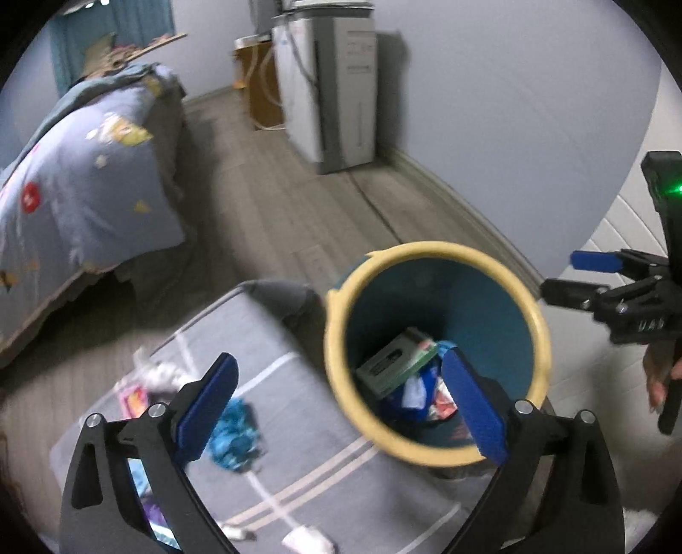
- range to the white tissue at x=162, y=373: 0.232 m.
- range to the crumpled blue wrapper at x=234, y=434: 0.206 m.
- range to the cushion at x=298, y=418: 0.234 m.
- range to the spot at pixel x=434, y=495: 0.178 m.
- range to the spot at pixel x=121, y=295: 0.605 m.
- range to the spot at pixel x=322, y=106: 0.679 m.
